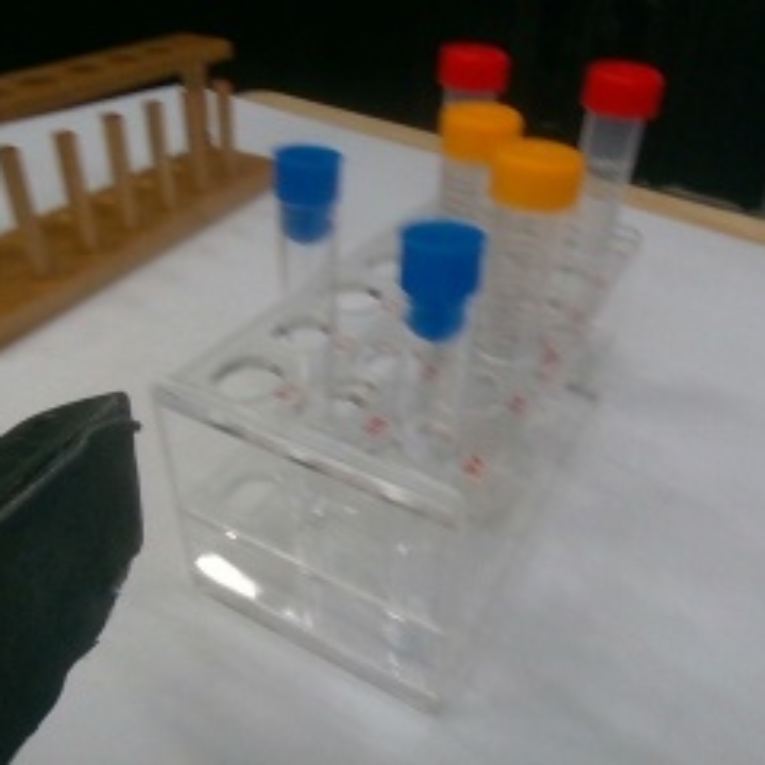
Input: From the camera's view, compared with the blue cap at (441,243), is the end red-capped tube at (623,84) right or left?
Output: right
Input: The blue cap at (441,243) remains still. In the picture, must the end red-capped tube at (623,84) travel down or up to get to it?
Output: down
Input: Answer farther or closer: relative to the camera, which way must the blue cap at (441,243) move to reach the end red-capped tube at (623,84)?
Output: farther
